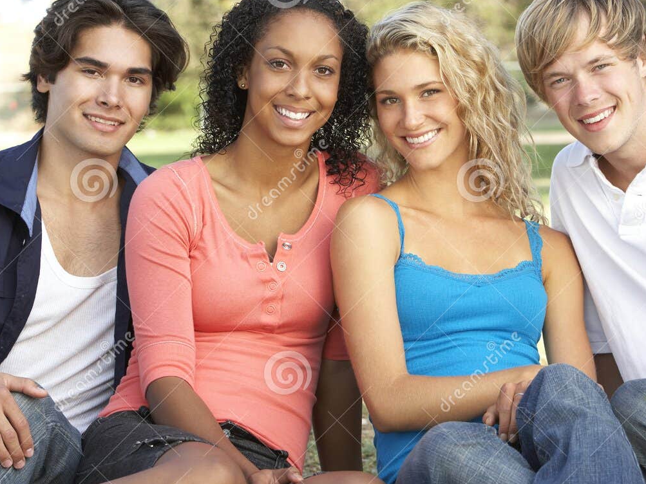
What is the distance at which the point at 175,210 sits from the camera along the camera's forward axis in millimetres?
2958

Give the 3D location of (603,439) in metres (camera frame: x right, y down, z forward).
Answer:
(0.60, 0.42, 2.28)

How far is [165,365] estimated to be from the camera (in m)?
2.80

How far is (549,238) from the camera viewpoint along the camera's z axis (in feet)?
10.4

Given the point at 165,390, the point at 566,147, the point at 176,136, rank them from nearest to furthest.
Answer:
the point at 165,390 → the point at 566,147 → the point at 176,136

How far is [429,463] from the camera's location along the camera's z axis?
2.49 meters

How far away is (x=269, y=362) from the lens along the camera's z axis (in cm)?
297

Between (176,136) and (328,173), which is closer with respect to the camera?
(328,173)

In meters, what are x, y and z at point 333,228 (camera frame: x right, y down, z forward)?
(0.03, -0.04, 3.01)

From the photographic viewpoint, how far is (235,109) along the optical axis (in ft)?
10.8

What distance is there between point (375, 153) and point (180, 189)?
69 cm

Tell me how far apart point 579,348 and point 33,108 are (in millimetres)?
1886

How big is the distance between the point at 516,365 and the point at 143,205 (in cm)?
111

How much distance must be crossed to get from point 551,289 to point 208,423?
1.08 metres

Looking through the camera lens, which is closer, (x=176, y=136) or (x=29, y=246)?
(x=29, y=246)

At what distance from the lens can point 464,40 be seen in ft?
10.2

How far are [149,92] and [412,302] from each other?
3.57 ft

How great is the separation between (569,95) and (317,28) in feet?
2.44

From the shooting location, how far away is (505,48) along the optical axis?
89.7 feet

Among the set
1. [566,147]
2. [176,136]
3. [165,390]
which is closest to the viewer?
[165,390]

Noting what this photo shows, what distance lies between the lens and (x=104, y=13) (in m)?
3.29

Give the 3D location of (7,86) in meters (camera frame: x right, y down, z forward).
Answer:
(-8.64, -4.25, 30.47)

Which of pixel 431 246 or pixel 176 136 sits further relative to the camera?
pixel 176 136
